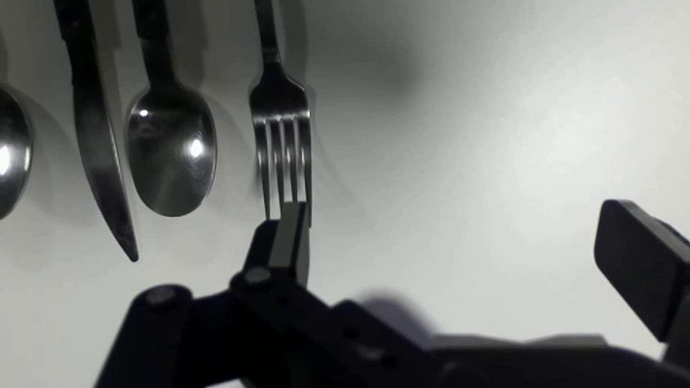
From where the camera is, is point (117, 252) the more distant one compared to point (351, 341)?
Yes

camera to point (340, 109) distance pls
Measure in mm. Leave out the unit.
244

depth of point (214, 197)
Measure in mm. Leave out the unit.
259

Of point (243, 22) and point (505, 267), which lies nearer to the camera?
point (243, 22)

